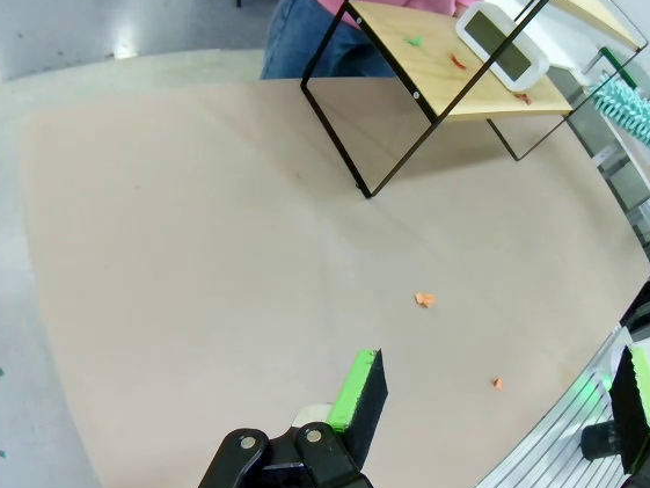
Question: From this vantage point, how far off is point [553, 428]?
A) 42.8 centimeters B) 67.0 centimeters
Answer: B

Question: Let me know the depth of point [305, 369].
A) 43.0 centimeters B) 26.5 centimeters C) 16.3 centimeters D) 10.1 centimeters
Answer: A

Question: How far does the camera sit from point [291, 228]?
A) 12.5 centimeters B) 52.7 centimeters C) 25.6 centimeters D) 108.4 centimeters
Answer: B

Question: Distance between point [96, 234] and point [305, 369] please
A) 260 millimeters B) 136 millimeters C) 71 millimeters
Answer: A

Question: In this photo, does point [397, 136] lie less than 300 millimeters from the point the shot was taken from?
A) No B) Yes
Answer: A

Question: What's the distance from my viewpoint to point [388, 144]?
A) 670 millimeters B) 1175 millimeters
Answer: A

